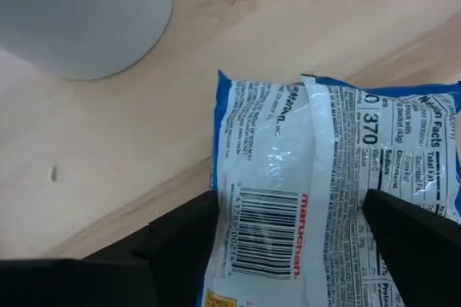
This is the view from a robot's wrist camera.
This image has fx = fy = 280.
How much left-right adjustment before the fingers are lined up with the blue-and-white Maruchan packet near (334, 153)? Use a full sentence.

To line the gripper up with the blue-and-white Maruchan packet near (334, 153), it needs to move 0.6 inches to the right.

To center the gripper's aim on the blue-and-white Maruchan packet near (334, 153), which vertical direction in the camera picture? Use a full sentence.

Aiming the end effector at the blue-and-white Maruchan packet near (334, 153) requires, in the camera image, a move up.

